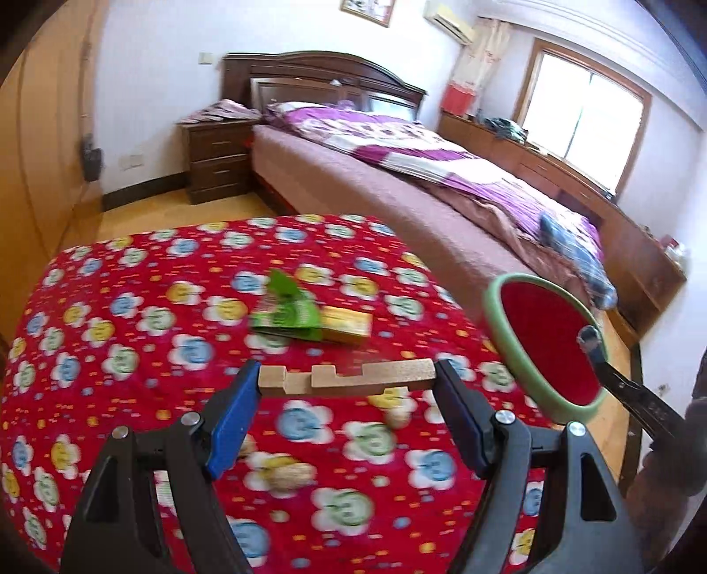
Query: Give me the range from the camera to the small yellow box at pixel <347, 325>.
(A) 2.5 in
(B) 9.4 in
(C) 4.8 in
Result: (B)
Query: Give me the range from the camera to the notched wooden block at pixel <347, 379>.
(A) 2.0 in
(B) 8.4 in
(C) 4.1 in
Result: (C)
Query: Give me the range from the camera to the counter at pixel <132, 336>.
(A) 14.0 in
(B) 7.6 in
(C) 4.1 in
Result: (B)
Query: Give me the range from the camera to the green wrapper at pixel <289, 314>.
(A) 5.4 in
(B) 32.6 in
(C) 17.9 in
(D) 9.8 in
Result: (D)
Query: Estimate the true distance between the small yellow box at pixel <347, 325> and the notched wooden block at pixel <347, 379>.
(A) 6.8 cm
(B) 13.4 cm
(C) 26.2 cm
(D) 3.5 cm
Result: (B)
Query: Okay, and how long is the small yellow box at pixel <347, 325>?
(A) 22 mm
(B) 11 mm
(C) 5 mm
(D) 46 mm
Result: (D)
